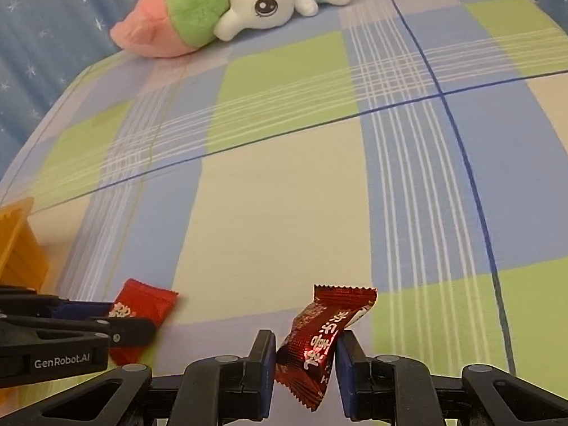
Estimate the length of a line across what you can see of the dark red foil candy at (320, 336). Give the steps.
Actual size ~ 4.3 cm
Edges: (290, 392), (347, 287)
Size in pixels = sqrt((347 - 290)**2 + (392 - 287)**2) = 119 px
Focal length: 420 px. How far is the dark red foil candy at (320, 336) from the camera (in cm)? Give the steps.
Distance = focal length * actual size / size in pixels = 420 * 4.3 / 119 = 15.2 cm
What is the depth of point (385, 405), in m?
0.094
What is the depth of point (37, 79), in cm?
83.0
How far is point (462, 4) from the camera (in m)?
0.413
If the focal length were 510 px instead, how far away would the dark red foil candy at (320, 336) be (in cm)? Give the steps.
Distance = focal length * actual size / size in pixels = 510 * 4.3 / 119 = 18.4 cm
